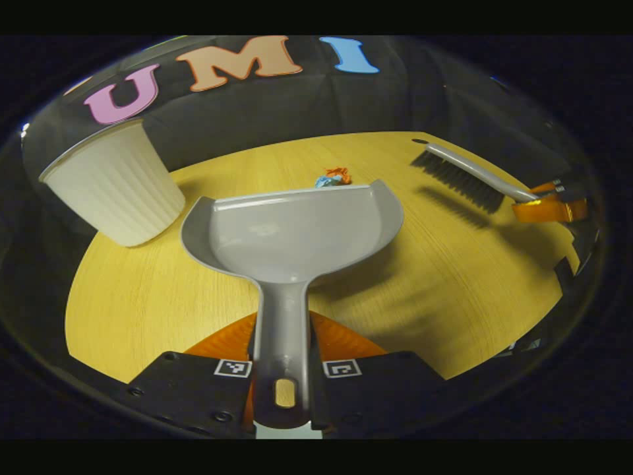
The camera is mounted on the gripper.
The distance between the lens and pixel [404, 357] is 2.8 in.
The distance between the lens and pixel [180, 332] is 6.5 in.
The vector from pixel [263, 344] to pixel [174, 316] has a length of 6.2 in.
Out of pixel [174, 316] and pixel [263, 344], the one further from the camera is pixel [174, 316].
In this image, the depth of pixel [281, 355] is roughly 3.9 in.
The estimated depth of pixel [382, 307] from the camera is 7.3 in.
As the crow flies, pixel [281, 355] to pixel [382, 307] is 4.7 in.
